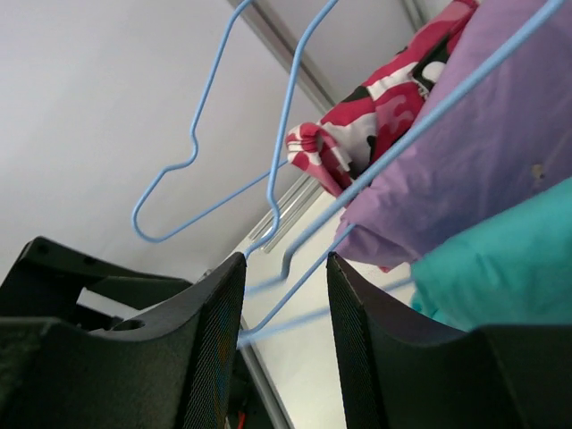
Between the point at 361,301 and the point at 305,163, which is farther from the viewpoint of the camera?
the point at 305,163

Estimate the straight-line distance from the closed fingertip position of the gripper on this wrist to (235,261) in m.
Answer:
0.028

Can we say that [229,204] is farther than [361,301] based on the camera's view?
Yes

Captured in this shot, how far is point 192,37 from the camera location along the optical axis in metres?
0.550

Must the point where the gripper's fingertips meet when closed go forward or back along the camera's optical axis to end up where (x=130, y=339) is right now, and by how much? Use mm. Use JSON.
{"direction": "back", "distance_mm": 89}

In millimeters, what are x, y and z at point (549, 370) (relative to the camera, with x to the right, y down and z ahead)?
(24, 14, 32)

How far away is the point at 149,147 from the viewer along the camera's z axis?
61.4 centimetres

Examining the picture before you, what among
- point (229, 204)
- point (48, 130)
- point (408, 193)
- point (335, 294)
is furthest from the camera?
point (229, 204)

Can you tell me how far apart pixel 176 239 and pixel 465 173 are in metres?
0.606

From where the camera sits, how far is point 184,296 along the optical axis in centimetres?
9.6

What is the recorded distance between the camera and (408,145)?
251mm

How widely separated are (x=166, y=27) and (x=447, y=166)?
1.562 ft

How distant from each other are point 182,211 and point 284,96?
0.307m

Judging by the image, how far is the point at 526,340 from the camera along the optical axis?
0.033 m

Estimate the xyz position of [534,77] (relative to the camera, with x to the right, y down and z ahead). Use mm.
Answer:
(190, -108, 268)

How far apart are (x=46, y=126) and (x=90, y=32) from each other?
0.513 ft

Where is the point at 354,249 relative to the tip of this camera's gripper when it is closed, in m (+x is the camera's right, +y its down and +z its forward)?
(0.050, 0.008, 0.117)

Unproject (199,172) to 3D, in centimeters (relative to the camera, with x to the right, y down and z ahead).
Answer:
(-17.7, -8.6, 68.5)

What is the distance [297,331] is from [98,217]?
414 millimetres

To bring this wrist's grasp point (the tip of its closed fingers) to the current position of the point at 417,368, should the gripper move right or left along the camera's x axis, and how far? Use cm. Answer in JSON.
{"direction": "right", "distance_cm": 2.0}

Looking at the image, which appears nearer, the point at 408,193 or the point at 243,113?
the point at 408,193

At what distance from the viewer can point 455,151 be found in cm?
26.4

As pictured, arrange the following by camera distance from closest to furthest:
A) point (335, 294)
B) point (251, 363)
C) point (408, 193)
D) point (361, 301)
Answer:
1. point (361, 301)
2. point (335, 294)
3. point (408, 193)
4. point (251, 363)

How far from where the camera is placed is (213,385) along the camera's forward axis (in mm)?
88

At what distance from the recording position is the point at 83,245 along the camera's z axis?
2.128 feet

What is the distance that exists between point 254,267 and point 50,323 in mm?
717

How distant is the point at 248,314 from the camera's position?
691mm
